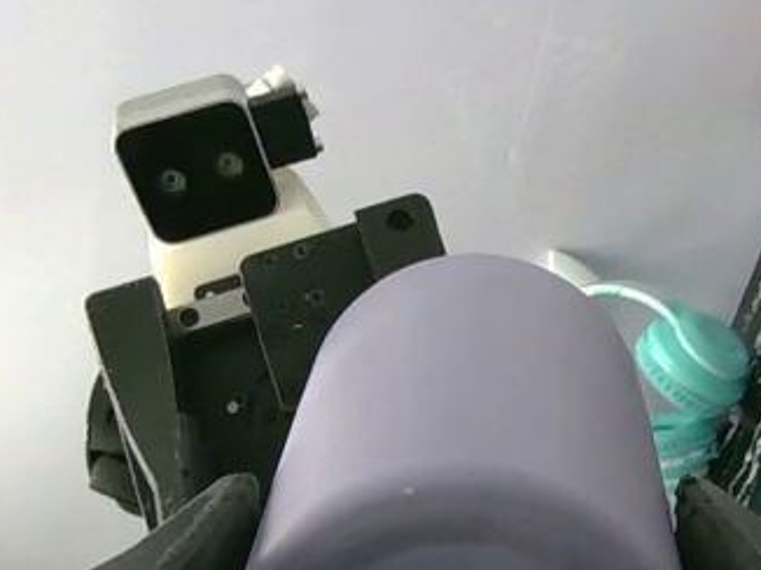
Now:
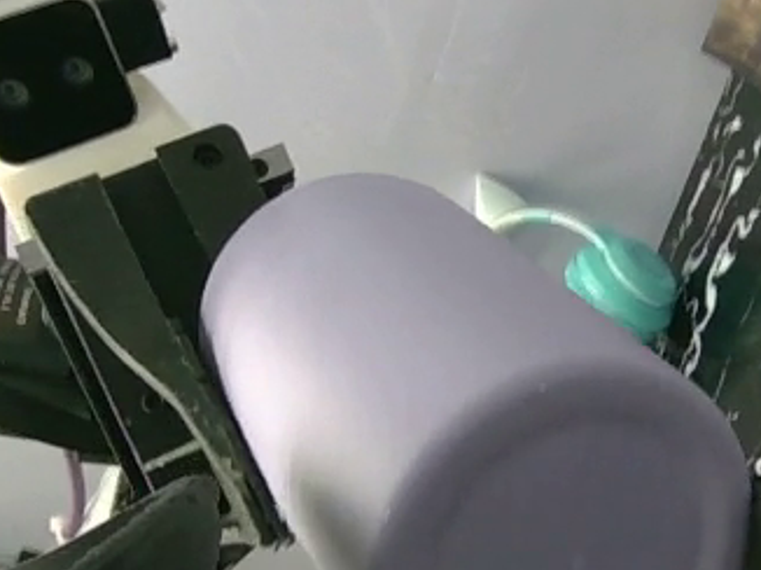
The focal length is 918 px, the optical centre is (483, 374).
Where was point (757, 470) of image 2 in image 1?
out of view
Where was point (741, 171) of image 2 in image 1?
out of view
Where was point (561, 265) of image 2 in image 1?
[633, 338]
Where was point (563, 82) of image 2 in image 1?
[635, 160]
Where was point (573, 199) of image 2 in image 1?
[643, 274]
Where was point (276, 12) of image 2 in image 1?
[358, 101]
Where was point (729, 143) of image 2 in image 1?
out of view
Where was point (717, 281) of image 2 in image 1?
out of view
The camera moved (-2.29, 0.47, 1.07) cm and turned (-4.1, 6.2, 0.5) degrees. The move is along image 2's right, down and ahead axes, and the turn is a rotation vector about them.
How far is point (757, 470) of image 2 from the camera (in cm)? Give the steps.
In image 1: out of view, so can't triangulate
Estimated depth ≈ 58.4 cm
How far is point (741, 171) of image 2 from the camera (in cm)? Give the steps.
In image 1: out of view, so can't triangulate
Estimated depth ≈ 67.0 cm
